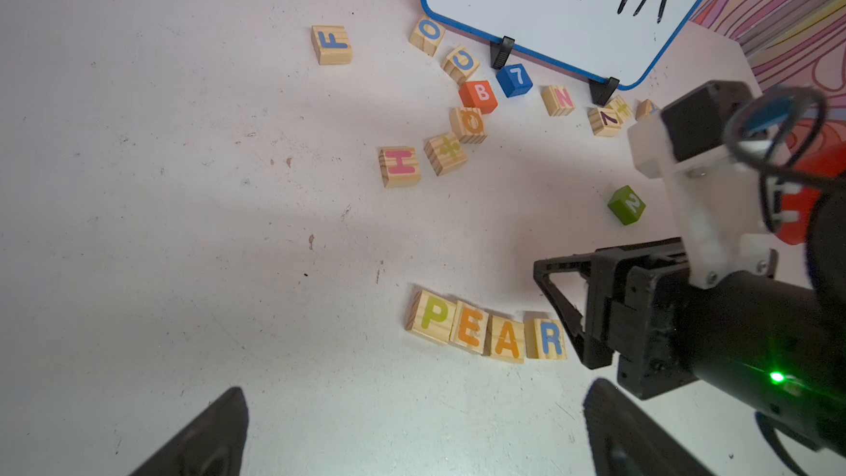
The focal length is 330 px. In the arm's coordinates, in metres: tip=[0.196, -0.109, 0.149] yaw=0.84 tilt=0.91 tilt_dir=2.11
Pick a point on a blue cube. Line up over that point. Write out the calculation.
Blue cube: at (513, 77)
Going straight down, the gripper lands at: (327, 383)
Offset right in the picture ≈ 0.173 m
Offset up in the picture ≈ 0.283 m
Picture right, in the arm's axes = (cos(yaw), sin(yaw)) = (cos(0.84), sin(0.84)) = (0.667, 0.745)
Picture up, in the arm's axes = (-sin(yaw), cos(yaw)) = (-0.745, 0.667)
Move = offset right * picture right + offset up * picture up = 0.173 * (0.667, 0.745) + 0.283 * (-0.745, 0.667) = (-0.095, 0.318) m
Target = tip + move = (0.196, -0.109) + (-0.095, 0.318) = (0.101, 0.209) m
Distance to move = sqrt((-0.095)^2 + 0.318^2) = 0.332 m
Lined up before the move (within 0.02 m)? 0.332 >= 0.02, so no
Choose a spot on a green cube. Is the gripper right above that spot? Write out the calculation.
Green cube: at (625, 204)
Going straight down, the gripper lands at: (327, 383)
Offset right in the picture ≈ 0.300 m
Offset up in the picture ≈ 0.159 m
Picture right, in the arm's axes = (cos(yaw), sin(yaw)) = (cos(0.84), sin(0.84)) = (0.667, 0.745)
Picture up, in the arm's axes = (-sin(yaw), cos(yaw)) = (-0.745, 0.667)
Move = offset right * picture right + offset up * picture up = 0.300 * (0.667, 0.745) + 0.159 * (-0.745, 0.667) = (0.082, 0.330) m
Target = tip + move = (0.196, -0.109) + (0.082, 0.330) = (0.278, 0.221) m
Distance to move = sqrt(0.082^2 + 0.330^2) = 0.340 m
Lined up (within 0.02 m)? 0.340 >= 0.02, so no
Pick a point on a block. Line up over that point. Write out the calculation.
Block: at (329, 37)
Going straight down, the gripper lands at: (327, 383)
Offset right in the picture ≈ -0.023 m
Offset up in the picture ≈ 0.264 m
Picture right, in the arm's axes = (cos(yaw), sin(yaw)) = (cos(0.84), sin(0.84)) = (0.667, 0.745)
Picture up, in the arm's axes = (-sin(yaw), cos(yaw)) = (-0.745, 0.667)
Move = offset right * picture right + offset up * picture up = -0.023 * (0.667, 0.745) + 0.264 * (-0.745, 0.667) = (-0.212, 0.159) m
Target = tip + move = (0.196, -0.109) + (-0.212, 0.159) = (-0.016, 0.050) m
Distance to move = sqrt((-0.212)^2 + 0.159^2) = 0.265 m
Lined up before the move (within 0.02 m)? 0.265 >= 0.02, so no
